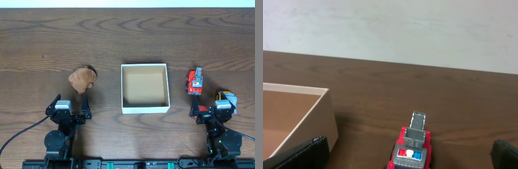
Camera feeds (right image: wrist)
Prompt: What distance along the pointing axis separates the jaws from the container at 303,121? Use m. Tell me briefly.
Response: Close to 0.096m.

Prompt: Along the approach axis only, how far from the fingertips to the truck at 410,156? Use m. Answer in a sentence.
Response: That'd be 0.084m.

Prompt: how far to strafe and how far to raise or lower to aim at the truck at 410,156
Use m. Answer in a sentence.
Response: You'd go 0.002m to the right and 0.091m down.

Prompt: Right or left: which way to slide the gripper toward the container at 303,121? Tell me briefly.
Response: Left, no doubt.

